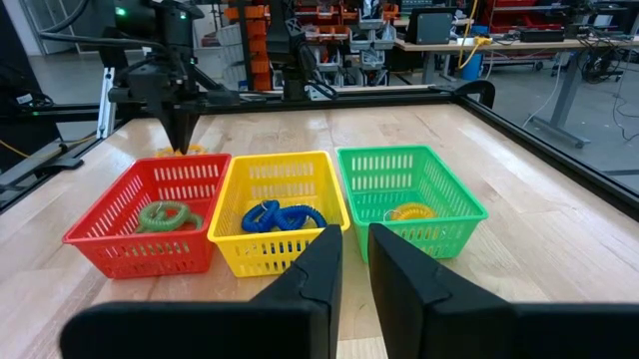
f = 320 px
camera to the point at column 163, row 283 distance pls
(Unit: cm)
about 27.8 cm
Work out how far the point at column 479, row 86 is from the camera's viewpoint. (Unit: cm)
about 70.7 cm
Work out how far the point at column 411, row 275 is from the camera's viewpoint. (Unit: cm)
about 6.8 cm
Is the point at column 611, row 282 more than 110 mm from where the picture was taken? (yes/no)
yes
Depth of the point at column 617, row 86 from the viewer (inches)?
about 146.0 in
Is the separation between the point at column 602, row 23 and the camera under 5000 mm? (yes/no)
yes
